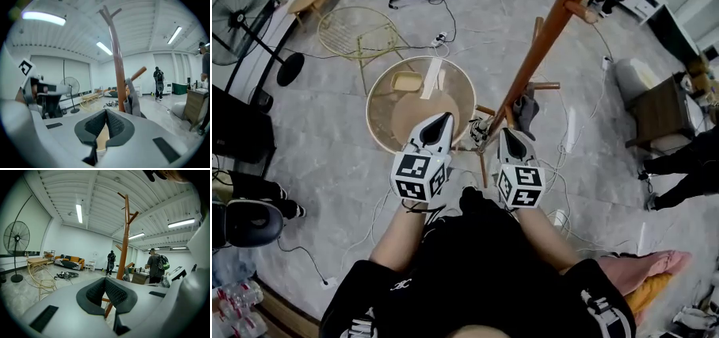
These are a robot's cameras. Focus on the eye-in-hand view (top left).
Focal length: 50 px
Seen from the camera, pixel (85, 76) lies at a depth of 395 centimetres.
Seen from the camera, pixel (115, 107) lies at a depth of 225 centimetres.
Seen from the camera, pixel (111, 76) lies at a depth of 464 centimetres.
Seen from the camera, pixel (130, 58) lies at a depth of 352 centimetres.
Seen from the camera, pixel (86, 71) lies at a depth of 405 centimetres.
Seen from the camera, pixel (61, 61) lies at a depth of 231 centimetres.
